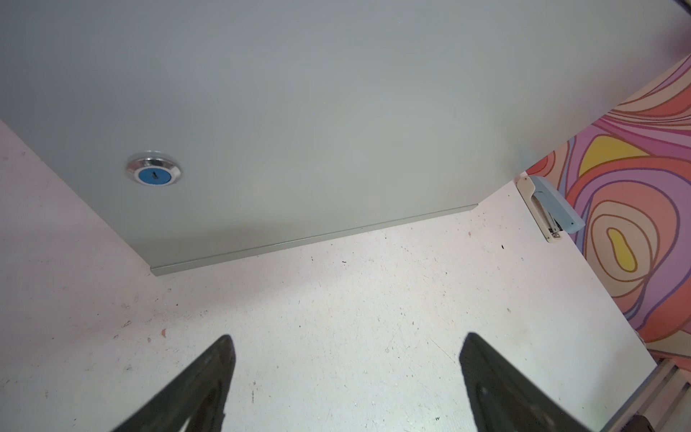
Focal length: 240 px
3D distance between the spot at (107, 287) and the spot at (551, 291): 692 mm
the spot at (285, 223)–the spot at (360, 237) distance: 144 mm
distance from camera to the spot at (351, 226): 348 mm
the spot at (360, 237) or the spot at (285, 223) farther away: The spot at (360, 237)
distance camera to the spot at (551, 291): 473 mm
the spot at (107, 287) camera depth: 250 mm
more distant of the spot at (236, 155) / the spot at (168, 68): The spot at (236, 155)
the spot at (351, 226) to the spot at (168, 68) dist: 269 mm
